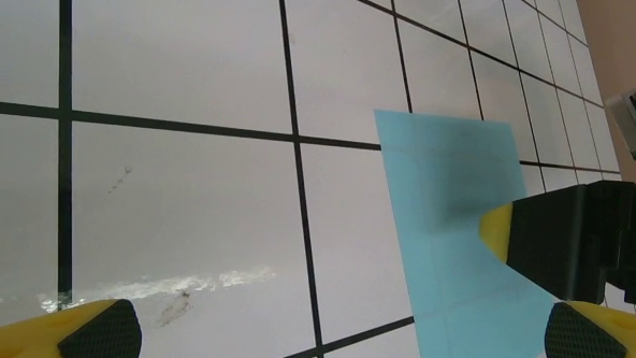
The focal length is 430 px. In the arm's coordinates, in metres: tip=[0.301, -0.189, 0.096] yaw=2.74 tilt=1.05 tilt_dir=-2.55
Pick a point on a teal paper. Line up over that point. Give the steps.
Teal paper: at (480, 313)
Spot straight below the gripper: (176, 320)
Error right in the picture ~ 0.210 m
Error up in the picture ~ 0.004 m
Picture right, in the arm's axes = (cos(yaw), sin(yaw)) = (cos(2.74), sin(2.74)) = (-0.920, 0.391)
Picture up, in the arm's axes = (-sin(yaw), cos(yaw)) = (-0.391, -0.920)
Move = error right * picture right + error up * picture up = 0.210 * (-0.920, 0.391) + 0.004 * (-0.391, -0.920) = (-0.195, 0.078) m
Goal = tip + move = (0.301, -0.189) + (-0.195, 0.078) = (0.106, -0.111) m
Length of the move = sqrt((-0.195)**2 + 0.078**2) = 0.210 m
Lined up to begin with (within 0.02 m)? 0.210 >= 0.02, so no
